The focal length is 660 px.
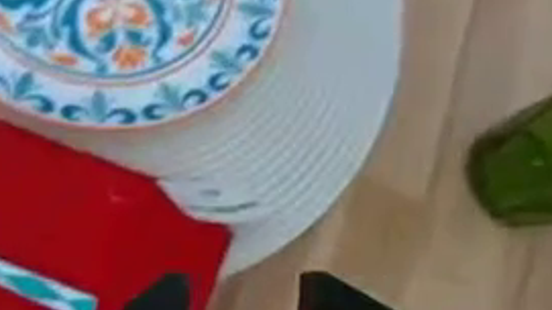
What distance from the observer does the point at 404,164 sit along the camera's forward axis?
1.275 feet

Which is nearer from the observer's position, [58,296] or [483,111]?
[58,296]

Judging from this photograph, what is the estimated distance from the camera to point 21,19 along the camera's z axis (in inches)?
12.12

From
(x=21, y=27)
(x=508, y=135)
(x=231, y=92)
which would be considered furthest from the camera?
(x=508, y=135)

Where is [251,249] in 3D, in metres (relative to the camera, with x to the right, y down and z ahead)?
(-0.013, 0.048, 0.333)

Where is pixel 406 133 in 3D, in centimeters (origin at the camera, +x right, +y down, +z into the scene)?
(7.3, -1.2, 39.5)

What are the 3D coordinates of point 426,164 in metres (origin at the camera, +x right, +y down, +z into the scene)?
(0.085, 0.006, 0.395)

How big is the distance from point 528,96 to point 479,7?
0.212 ft

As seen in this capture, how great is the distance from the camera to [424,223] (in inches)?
15.09

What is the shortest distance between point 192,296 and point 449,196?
0.17 metres

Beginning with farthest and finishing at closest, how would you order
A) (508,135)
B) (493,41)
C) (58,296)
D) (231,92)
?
(493,41)
(508,135)
(231,92)
(58,296)

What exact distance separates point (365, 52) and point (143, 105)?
14.3 cm

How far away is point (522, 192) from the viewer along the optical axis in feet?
1.25

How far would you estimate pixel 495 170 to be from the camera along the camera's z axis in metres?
0.39

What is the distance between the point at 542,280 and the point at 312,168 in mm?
159

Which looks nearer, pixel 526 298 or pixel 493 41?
pixel 526 298

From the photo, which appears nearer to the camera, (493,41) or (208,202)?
(208,202)

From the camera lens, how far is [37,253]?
0.920ft

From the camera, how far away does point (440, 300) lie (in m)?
0.37

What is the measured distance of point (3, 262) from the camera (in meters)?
0.27

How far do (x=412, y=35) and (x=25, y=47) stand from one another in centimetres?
22.9

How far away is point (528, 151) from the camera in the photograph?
37.2 cm

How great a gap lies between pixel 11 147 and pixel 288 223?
0.14 m
